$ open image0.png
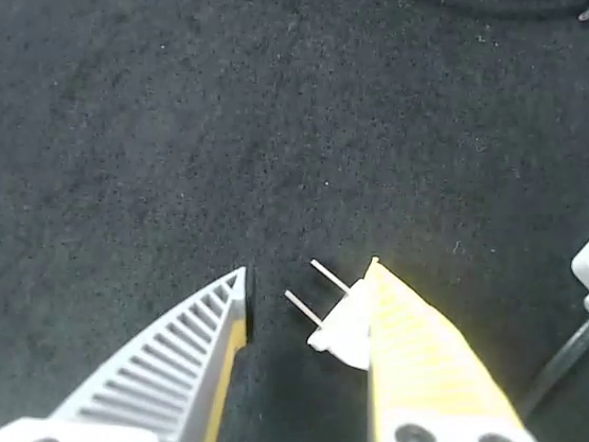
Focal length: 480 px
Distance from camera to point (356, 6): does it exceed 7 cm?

yep

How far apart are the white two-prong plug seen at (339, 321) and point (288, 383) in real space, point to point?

2.4 cm

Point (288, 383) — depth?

14.2 cm

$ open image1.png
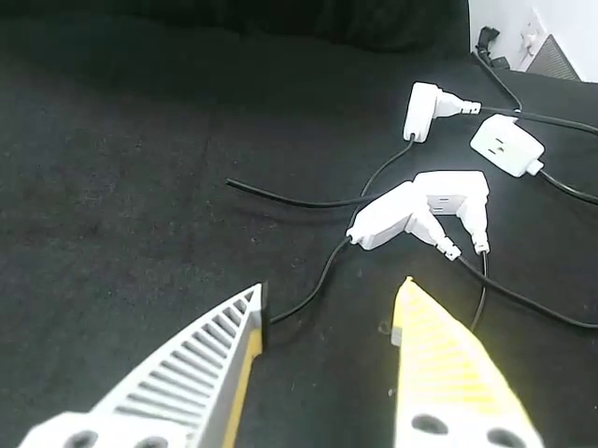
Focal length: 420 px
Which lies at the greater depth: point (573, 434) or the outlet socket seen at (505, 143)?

the outlet socket seen at (505, 143)

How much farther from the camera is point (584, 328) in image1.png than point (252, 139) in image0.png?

11.1 cm

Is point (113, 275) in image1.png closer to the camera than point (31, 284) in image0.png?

nope

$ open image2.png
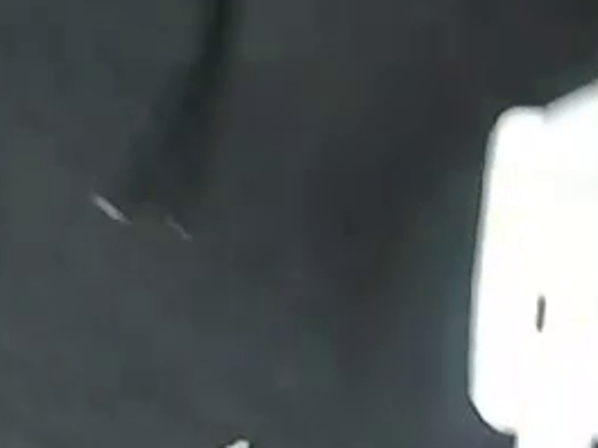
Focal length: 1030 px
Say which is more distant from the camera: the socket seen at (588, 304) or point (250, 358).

point (250, 358)

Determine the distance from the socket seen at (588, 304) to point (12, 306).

9.6 cm

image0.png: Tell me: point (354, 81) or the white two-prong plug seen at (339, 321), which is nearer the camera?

the white two-prong plug seen at (339, 321)

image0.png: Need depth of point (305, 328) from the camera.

14.5 cm

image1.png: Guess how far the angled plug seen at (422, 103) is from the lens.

34.3 cm

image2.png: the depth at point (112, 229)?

17.7 cm

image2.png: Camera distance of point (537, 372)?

15.4 cm

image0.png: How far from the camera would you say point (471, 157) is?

15.9 cm

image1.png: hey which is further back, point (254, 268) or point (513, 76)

point (513, 76)

